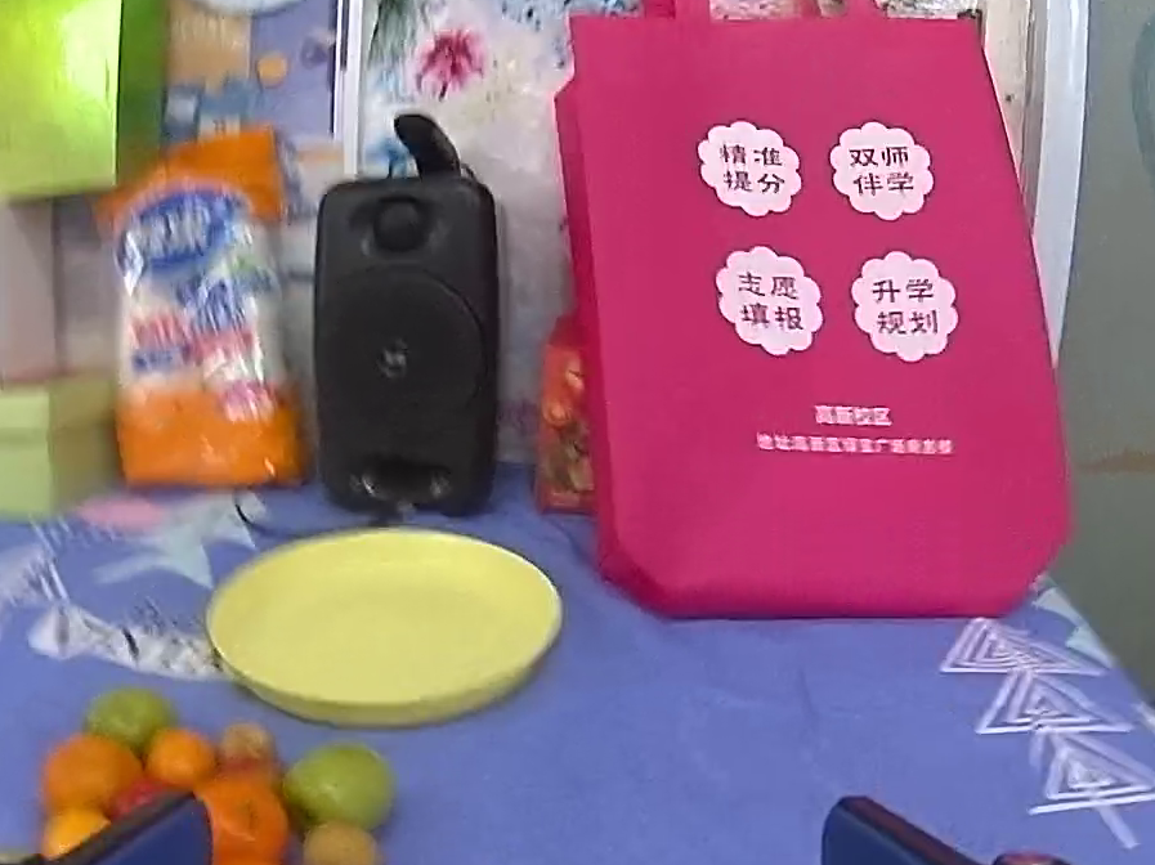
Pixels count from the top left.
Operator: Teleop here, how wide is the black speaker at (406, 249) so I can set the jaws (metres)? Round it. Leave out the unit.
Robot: 0.12
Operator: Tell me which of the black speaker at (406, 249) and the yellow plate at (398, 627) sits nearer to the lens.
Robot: yellow plate
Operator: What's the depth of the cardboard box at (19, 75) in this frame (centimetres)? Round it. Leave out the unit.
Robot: 59
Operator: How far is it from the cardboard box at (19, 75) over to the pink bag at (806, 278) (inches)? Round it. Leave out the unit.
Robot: 23
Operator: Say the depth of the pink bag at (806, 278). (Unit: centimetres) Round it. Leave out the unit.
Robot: 56
